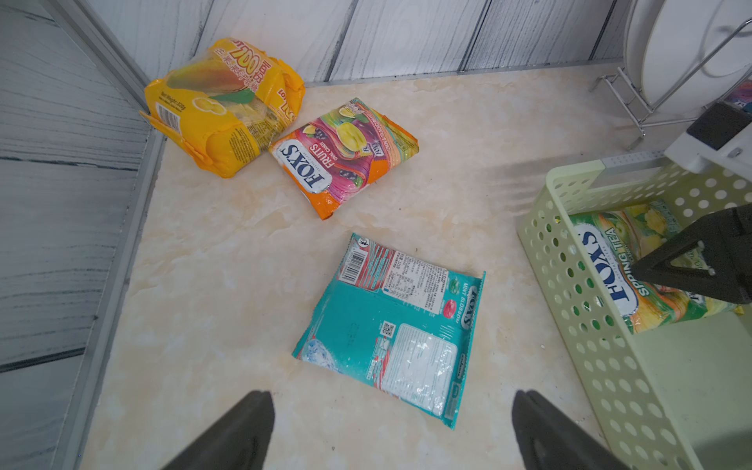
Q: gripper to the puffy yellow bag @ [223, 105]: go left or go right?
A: left
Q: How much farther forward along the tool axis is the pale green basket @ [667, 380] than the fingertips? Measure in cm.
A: ~10.3 centimeters
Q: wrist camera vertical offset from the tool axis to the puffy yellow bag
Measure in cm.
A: up: 9.0 centimeters
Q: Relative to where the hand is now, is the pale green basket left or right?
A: right
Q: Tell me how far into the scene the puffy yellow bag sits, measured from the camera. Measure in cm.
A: ~31.7 centimeters
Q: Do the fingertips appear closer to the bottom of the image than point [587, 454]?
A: no
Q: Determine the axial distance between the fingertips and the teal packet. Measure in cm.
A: ~13.0 centimeters
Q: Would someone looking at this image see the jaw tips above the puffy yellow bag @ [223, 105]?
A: no
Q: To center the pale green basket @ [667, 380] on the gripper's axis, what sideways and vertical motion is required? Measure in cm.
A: right: 26.3 centimeters, down: 12.4 centimeters
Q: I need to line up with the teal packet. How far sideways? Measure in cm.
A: right: 0.5 centimeters
